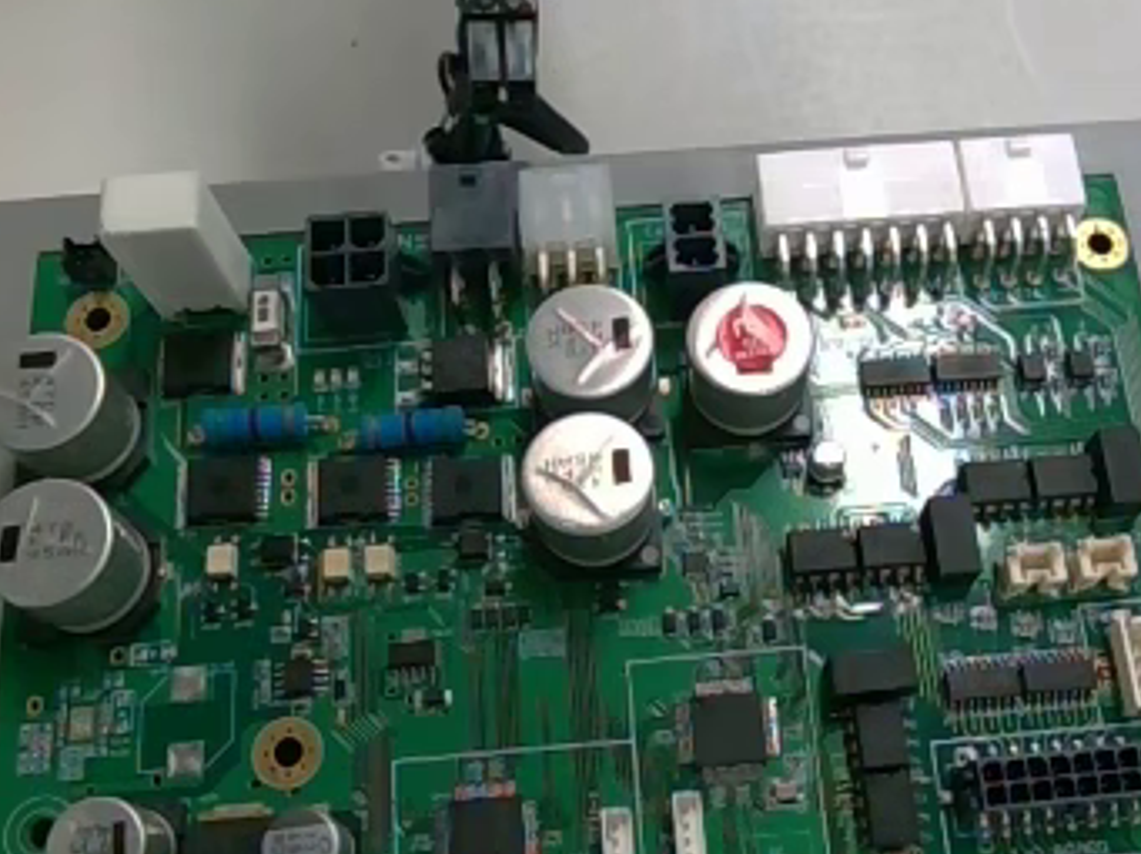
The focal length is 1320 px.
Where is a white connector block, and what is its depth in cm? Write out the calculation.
Position in the image: (172, 246)
Edge pixels: (109, 248), (239, 240)
Apparent size = sqrt((239 - 109)^2 + (248 - 240)^2) = 130 px
Real size ≈ 1.8 cm
Distance from the camera = focal length * real size / apparent size = 1320 * 1.8 / 130 = 18.3 cm
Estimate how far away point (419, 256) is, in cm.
20.5
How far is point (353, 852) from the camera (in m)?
0.170
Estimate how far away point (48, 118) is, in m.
0.397
